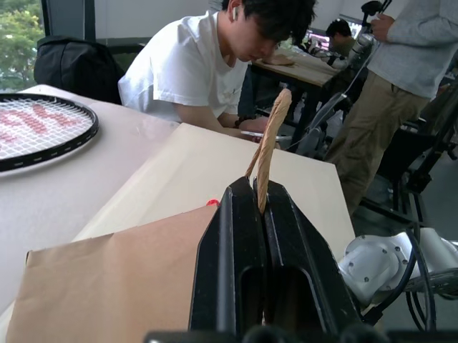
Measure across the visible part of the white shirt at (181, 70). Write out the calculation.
Actual size ≈ 23.2 cm
Edge pixels: (173, 23), (188, 105)
Apparent size = √((188 - 173)² + (105 - 23)²) = 83 px
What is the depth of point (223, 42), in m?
0.80
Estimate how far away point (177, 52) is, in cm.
73.0
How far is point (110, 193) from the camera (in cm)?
43.1
